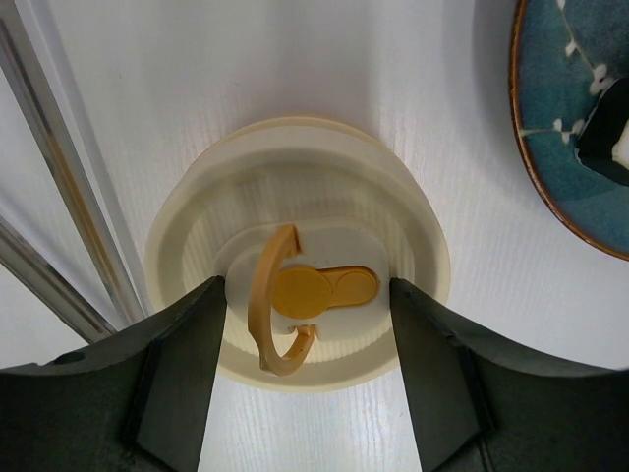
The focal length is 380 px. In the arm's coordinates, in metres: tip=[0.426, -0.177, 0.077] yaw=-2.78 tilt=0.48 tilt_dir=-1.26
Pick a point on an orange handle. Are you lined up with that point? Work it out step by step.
Orange handle: at (282, 246)
Going straight down, the gripper lands at: (311, 289)
Offset right in the image ≈ -0.010 m
Offset up in the image ≈ 0.022 m
Image right, in the arm's axes = (cos(yaw), sin(yaw)) = (cos(-2.78), sin(-2.78)) = (-0.935, -0.354)
Image up, in the arm's axes = (-sin(yaw), cos(yaw)) = (0.354, -0.935)
Move = offset right × image right + offset up × image up = -0.010 × (-0.935, -0.354) + 0.022 × (0.354, -0.935) = (0.017, -0.017) m
Goal = tip + move = (0.426, -0.177) + (0.017, -0.017) = (0.443, -0.194) m
Distance to move = √(0.017² + (-0.017)²) = 0.024 m
Lined up (within 0.02 m)? 0.024 ≥ 0.02, so no
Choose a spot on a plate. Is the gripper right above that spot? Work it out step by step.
Plate: at (571, 43)
Going straight down, the gripper lands at: (311, 289)
Offset right in the image ≈ 0.109 m
Offset up in the image ≈ 0.091 m
Image right, in the arm's axes = (cos(yaw), sin(yaw)) = (cos(-2.78), sin(-2.78)) = (-0.935, -0.354)
Image up, in the arm's axes = (-sin(yaw), cos(yaw)) = (0.354, -0.935)
Move = offset right × image right + offset up × image up = 0.109 × (-0.935, -0.354) + 0.091 × (0.354, -0.935) = (-0.070, -0.124) m
Goal = tip + move = (0.426, -0.177) + (-0.070, -0.124) = (0.356, -0.301) m
Distance to move = √((-0.070)² + (-0.124)²) = 0.142 m
Lined up (within 0.02 m)? 0.142 ≥ 0.02, so no
